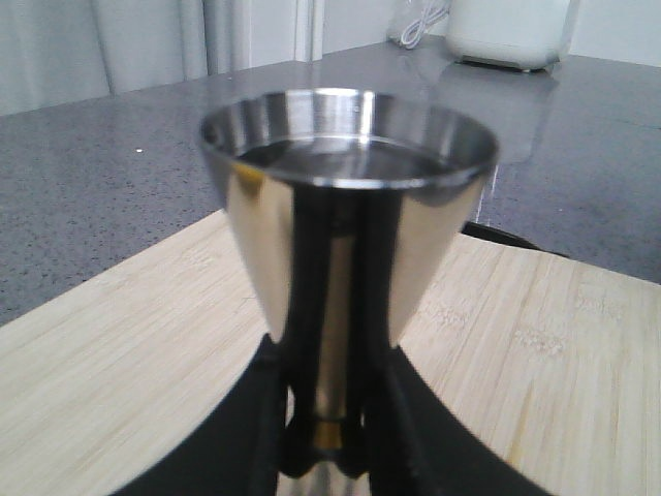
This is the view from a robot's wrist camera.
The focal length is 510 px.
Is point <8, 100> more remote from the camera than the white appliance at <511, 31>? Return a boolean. false
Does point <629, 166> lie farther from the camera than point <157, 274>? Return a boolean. true
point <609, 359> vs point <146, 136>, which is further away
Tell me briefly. Point <146, 136> is further.
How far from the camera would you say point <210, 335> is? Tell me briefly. Around 21 cm.
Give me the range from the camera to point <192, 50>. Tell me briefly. I'd estimate 67 cm.
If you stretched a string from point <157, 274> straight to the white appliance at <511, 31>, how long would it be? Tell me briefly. Around 80 cm.
